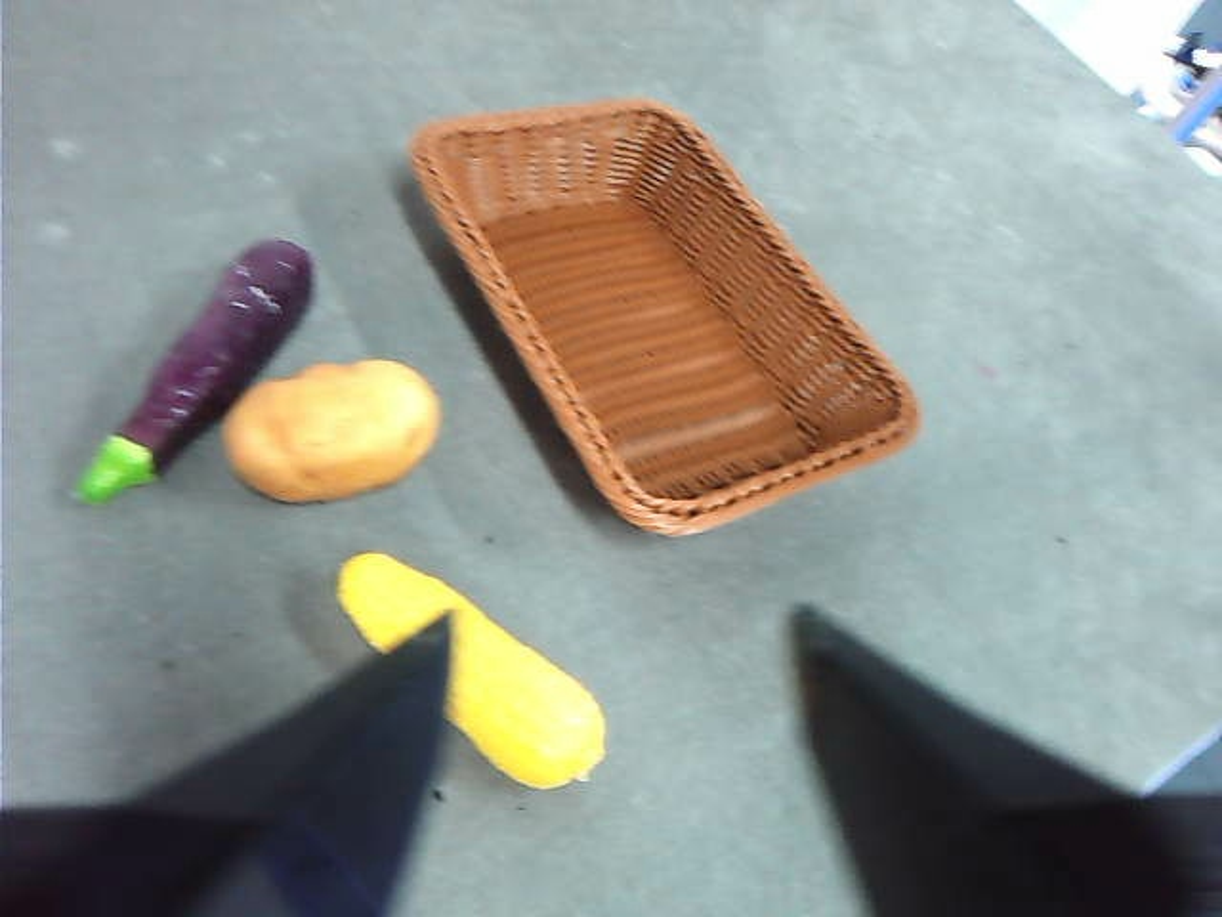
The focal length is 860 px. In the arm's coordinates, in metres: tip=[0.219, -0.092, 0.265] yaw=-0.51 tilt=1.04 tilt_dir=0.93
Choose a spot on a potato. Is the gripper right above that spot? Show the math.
Potato: at (329, 430)
Spot straight below the gripper: below the picture
Gap right in the picture ≈ -0.090 m
Gap up in the picture ≈ 0.185 m
Picture right, in the arm's axes = (cos(yaw), sin(yaw)) = (cos(-0.51), sin(-0.51)) = (0.873, -0.488)
Picture up, in the arm's axes = (-sin(yaw), cos(yaw)) = (0.488, 0.873)
Move = gap right × picture right + gap up × picture up = -0.090 × (0.873, -0.488) + 0.185 × (0.488, 0.873) = (0.012, 0.205) m
New position = tip + move = (0.219, -0.092) + (0.012, 0.205) = (0.231, 0.113) m
Distance to move = √(0.012² + 0.205²) = 0.205 m
Lined up (within 0.02 m)? 0.205 ≥ 0.02, so no
